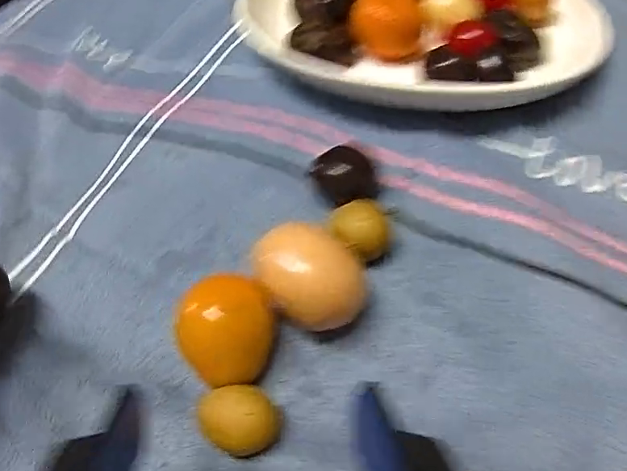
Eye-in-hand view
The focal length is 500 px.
object width the small yellow fruit near (240, 418): 2.8 cm.
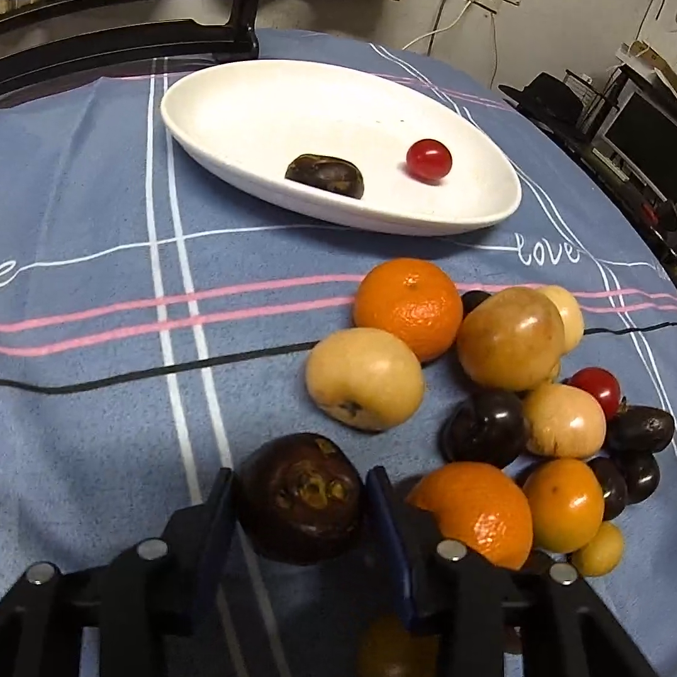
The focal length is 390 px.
object width the dark brown fruit near (300, 497): 3.5 cm.
